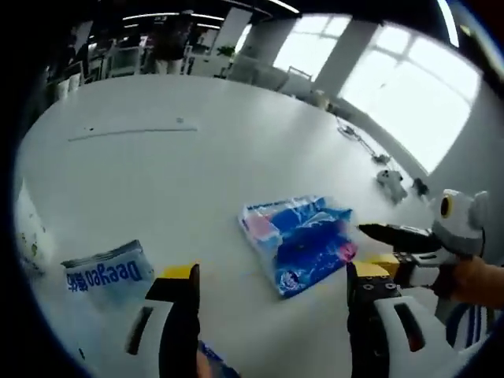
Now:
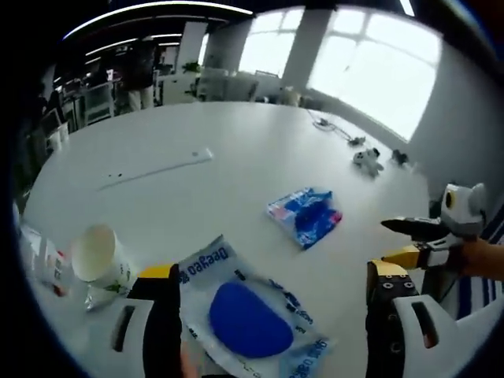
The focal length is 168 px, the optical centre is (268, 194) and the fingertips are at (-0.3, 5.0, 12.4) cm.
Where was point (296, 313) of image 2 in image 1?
out of view
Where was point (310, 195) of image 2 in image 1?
[318, 209]
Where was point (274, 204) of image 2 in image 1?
[257, 209]
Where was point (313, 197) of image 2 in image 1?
[322, 212]
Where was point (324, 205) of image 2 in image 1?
[335, 228]
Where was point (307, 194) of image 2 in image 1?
[314, 205]
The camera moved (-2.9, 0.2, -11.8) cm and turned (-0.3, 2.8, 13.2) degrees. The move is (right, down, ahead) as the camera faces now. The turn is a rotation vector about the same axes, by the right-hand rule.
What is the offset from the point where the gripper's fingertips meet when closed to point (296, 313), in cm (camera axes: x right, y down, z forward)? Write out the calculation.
Same point in image 1: out of view, so can't triangulate
Depth: about 17.0 cm
Right of the camera: about 3.6 cm
Down from the camera: about 14.9 cm
From the fingertips = (right, down, depth) - fingertips = (3.6, 14.9, 17.0) - (-0.3, 5.0, 12.4) = (3.9, 9.9, 4.6) cm
Is that point where the fingertips would close? no
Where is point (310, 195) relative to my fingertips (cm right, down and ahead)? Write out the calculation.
Same point in image 1: (318, 209)
Lens distortion: small
Corrected for the turn = (318, 209) rotated by (0.3, -2.8, -13.2) degrees = (311, 197)
Parallax in y = 197 - 195 = 2 px, too small to triangulate
Depth: about 34.0 cm
Right of the camera: about 8.8 cm
Down from the camera: about 0.2 cm
From the fingertips = (right, down, depth) - fingertips = (8.8, 0.2, 34.0) - (-0.3, 5.0, 12.4) = (9.1, -4.8, 21.6) cm
Is that point where the fingertips would close? no
